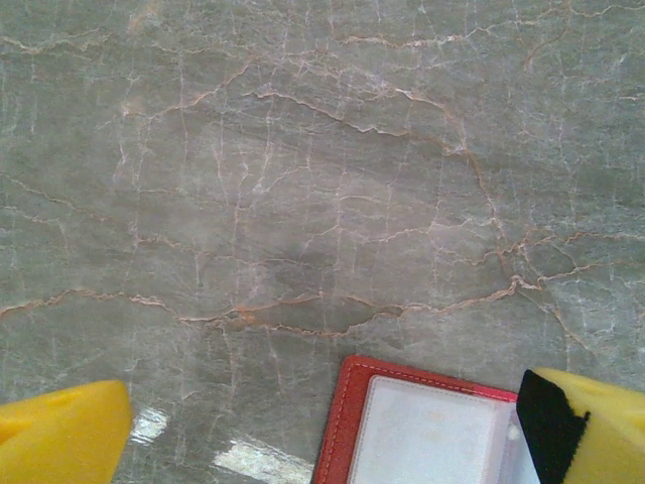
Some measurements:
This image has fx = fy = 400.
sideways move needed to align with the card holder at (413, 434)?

For the card holder at (413, 434): 4.0 cm right.

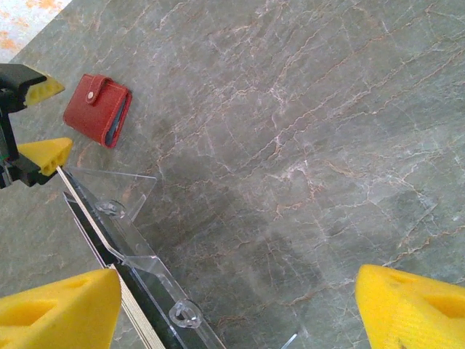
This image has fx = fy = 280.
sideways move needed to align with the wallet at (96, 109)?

For the wallet at (96, 109): 17.5 cm left.

